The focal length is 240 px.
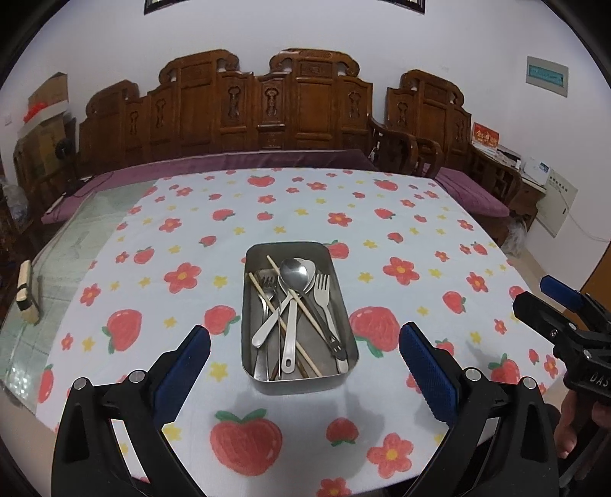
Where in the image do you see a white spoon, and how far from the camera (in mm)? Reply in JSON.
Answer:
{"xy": [289, 337], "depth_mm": 272}

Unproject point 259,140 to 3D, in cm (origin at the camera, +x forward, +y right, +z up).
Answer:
(121.0, -26.4, 68.9)

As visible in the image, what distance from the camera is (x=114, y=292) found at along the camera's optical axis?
12.54 inches

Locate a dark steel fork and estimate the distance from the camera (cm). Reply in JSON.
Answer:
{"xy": [267, 291], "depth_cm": 33.5}

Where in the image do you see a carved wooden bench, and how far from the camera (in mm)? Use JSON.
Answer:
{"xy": [298, 107], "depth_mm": 1143}

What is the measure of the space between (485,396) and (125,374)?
1.203ft

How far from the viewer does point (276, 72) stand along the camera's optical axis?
102.7 centimetres

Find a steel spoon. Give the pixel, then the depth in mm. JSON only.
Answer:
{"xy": [293, 272], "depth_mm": 344}

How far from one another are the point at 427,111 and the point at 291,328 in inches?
62.93

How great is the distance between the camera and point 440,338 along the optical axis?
0.297 meters

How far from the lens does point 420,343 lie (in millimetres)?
90

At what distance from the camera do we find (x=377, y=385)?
24.9 cm

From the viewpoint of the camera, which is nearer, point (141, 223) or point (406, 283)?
point (406, 283)

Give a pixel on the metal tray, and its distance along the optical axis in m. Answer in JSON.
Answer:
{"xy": [336, 307], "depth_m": 0.314}

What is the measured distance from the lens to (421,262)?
420mm

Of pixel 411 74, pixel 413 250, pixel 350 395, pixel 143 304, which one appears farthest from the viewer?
pixel 411 74

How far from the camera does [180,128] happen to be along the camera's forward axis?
3.649 feet

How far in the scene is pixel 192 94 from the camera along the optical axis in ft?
3.348

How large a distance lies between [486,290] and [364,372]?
32.3 centimetres

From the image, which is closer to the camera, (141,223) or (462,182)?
(141,223)

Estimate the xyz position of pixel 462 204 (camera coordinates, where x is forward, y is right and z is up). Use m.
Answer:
(0.903, 0.738, 0.261)

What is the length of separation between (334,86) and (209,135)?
30.97 inches
